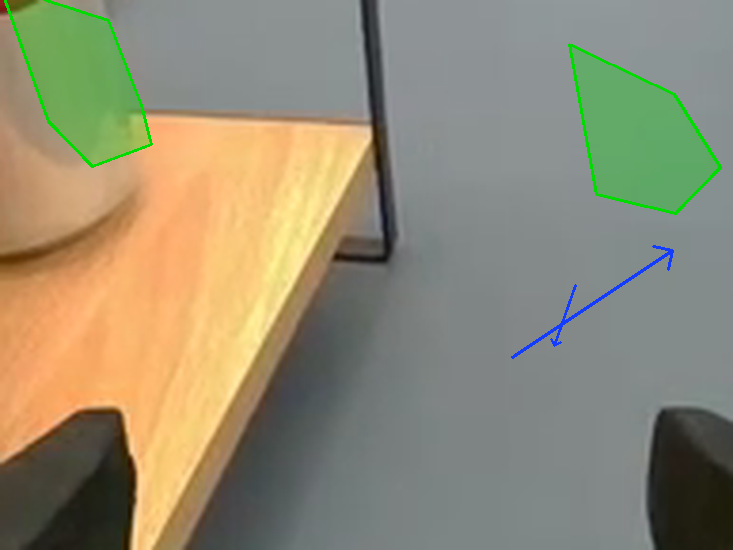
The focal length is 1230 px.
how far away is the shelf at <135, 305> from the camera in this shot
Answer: 30.2 cm
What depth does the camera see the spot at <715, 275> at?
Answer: 38.2 cm
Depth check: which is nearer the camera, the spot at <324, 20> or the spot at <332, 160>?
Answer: the spot at <332, 160>
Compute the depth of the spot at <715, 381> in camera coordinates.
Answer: 34.0 cm
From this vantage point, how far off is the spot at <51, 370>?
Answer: 28.2 cm
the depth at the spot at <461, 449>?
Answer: 32.4 cm
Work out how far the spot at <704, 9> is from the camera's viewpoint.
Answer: 54.7 cm
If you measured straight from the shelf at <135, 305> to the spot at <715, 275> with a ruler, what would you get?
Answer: 18.1 cm
